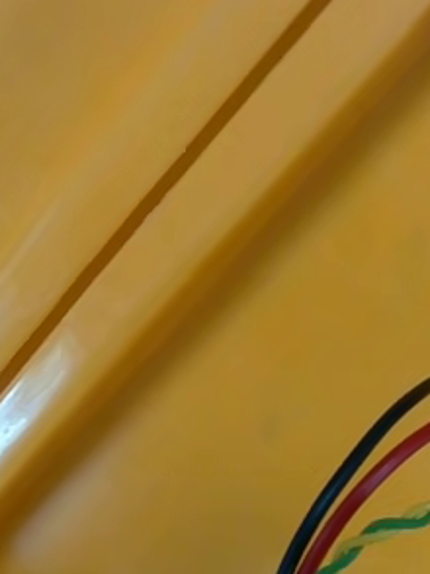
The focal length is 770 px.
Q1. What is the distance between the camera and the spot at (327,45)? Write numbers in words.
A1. One hundred sixty-one millimetres.

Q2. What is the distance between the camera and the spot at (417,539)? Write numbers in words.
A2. Two hundred forty-two millimetres.

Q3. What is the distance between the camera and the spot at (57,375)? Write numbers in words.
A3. One hundred eighty-one millimetres.

